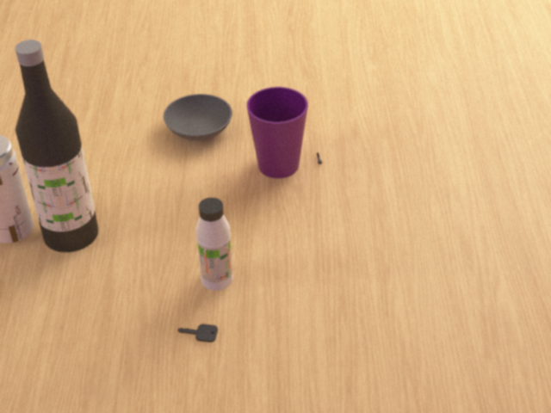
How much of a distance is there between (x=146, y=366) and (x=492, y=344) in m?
0.416

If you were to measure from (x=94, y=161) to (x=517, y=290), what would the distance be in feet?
2.098

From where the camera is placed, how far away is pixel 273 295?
120.3 centimetres

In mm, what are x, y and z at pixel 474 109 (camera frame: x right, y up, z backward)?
(314, 153, -1484)

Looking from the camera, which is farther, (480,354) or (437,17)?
(437,17)

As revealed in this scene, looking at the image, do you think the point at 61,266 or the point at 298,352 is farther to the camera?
the point at 61,266

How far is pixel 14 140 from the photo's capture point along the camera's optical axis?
144.7 centimetres

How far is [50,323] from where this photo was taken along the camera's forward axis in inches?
46.27

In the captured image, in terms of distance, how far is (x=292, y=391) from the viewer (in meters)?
1.092

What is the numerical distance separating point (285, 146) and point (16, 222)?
380 millimetres

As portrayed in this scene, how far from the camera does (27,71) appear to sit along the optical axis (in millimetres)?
1097

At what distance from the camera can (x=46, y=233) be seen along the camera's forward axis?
1252mm

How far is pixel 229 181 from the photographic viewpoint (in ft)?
4.489

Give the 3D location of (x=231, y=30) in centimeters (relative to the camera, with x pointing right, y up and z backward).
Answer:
(-7.8, 31.2, -166.7)

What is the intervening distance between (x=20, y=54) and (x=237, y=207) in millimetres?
384

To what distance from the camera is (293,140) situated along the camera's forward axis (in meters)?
1.320
